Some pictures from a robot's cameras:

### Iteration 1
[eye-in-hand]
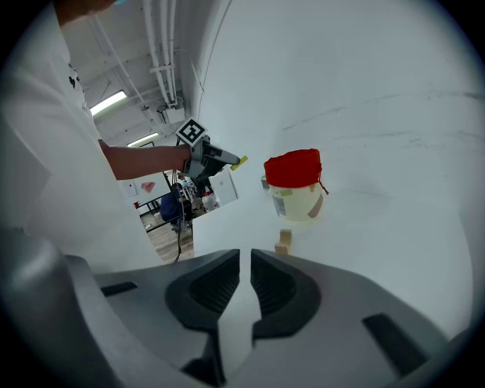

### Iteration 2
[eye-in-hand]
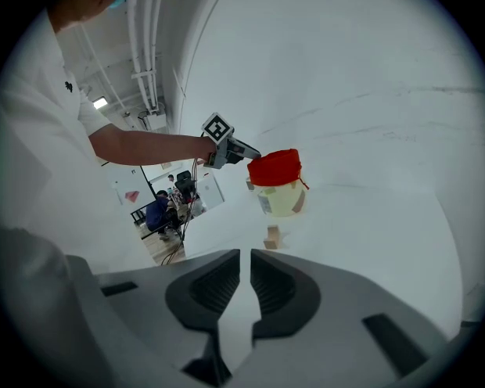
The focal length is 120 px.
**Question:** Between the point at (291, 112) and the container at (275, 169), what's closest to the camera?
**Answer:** The container at (275, 169)

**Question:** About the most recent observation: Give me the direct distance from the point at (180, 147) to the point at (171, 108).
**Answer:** 128.5 inches

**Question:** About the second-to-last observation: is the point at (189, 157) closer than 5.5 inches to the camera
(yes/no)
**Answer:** No

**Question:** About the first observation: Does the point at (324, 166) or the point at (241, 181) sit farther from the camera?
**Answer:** The point at (241, 181)

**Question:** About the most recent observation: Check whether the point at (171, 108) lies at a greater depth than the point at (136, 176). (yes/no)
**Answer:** Yes

